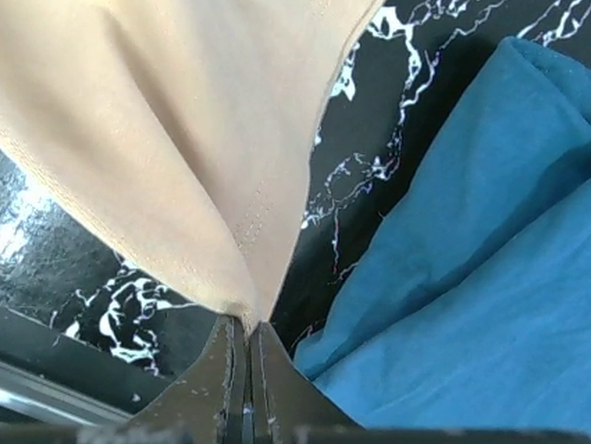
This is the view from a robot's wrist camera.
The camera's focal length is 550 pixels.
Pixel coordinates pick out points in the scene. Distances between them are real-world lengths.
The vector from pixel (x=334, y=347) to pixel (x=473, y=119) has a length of 0.120 meters.
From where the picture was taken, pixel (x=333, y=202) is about 0.278 meters away.
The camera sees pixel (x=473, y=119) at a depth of 0.243 meters.
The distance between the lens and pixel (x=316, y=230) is 0.281 meters.
